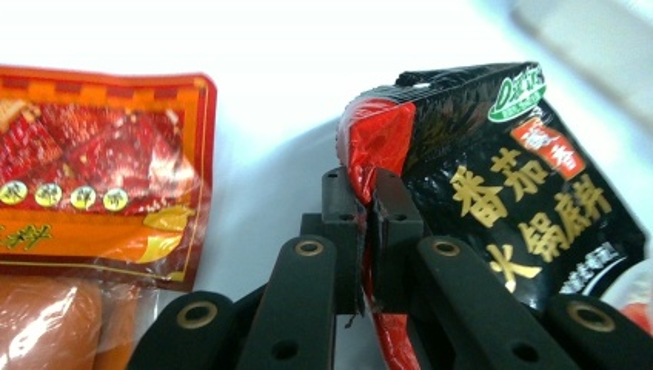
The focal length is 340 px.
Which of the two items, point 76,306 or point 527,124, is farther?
point 527,124

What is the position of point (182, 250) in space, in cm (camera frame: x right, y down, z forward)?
(-5.4, 2.4, 12.4)

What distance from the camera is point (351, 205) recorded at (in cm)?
8.5

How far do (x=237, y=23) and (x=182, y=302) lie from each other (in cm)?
18.4

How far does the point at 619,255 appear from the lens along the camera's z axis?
12.5 cm

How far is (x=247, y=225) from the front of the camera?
14.4cm

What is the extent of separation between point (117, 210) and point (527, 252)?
0.470ft

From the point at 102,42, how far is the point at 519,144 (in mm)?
209

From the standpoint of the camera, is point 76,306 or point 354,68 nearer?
point 76,306

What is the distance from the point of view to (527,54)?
242mm

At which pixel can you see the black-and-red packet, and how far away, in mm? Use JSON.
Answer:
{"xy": [493, 208], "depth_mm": 111}

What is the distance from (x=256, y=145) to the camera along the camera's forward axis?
0.536ft

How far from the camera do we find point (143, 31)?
0.183 metres

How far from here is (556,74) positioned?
0.238 meters

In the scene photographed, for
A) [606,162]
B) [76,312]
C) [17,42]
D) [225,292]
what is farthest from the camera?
[606,162]

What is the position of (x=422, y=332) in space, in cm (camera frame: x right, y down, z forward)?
(2.1, 3.2, 7.2)

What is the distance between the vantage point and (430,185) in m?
0.116

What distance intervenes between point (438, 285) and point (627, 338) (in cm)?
2.8
